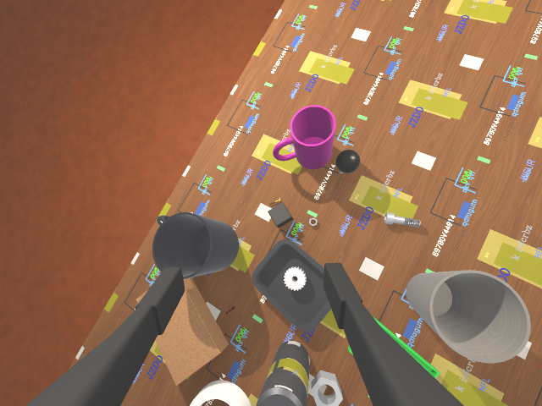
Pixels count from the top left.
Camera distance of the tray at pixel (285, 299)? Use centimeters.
37.1 cm from the camera.
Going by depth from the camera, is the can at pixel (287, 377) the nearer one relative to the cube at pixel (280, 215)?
Yes.
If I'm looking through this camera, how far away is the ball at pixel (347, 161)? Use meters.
It's 0.361 m away.
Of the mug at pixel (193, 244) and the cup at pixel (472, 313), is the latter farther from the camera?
No.
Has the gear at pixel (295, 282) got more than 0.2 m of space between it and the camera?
Yes.
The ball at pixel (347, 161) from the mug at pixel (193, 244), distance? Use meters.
Roughly 0.311 m in a straight line.
